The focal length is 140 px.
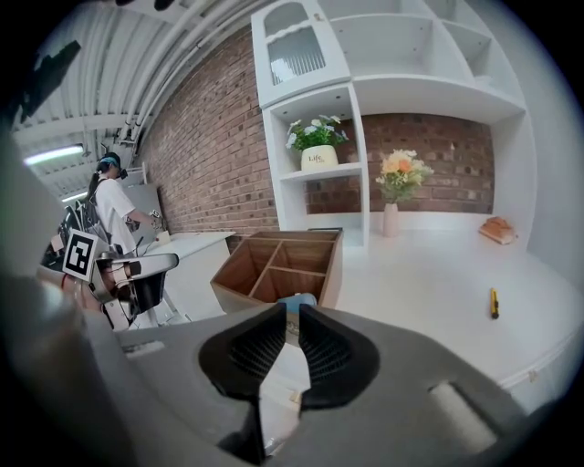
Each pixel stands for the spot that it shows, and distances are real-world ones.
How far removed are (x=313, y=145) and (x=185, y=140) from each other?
4.549 ft

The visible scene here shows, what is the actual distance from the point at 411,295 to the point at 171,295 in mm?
1168

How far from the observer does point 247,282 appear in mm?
283

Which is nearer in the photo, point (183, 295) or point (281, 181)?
point (281, 181)

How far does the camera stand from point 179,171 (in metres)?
1.140

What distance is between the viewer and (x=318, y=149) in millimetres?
390

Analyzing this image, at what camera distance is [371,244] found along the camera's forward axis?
42.9cm

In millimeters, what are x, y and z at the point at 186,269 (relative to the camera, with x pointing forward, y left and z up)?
(681, 633, -211)

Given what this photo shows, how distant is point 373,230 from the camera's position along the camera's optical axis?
1.801 feet

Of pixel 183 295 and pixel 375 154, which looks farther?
pixel 183 295

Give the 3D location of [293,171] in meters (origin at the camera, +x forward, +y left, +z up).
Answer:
(0.499, 0.000, 0.241)

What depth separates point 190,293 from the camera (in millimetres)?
698

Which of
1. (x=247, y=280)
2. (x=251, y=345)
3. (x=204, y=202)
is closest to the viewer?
(x=251, y=345)

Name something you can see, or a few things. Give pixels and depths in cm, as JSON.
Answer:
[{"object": "box", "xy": [283, 259], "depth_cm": 24.1}]

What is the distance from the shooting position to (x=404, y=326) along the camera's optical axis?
153 millimetres

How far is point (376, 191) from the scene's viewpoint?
22.85 inches

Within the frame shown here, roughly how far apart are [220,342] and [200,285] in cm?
95.9

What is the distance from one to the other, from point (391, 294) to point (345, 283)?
0.097 metres
